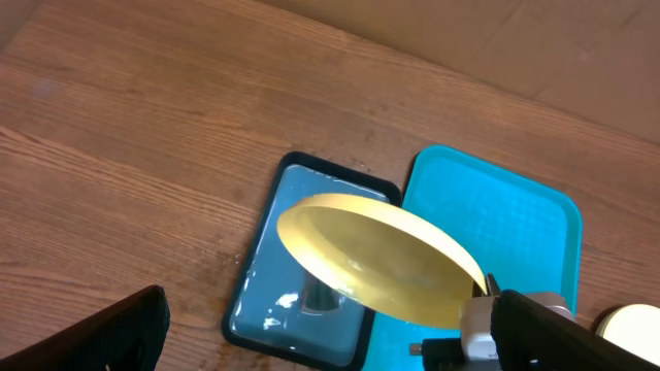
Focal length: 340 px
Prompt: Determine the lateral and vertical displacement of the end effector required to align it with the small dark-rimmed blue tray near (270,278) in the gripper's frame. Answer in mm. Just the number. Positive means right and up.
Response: (-84, -248)

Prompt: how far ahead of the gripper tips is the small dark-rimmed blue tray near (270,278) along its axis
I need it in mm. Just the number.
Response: 290

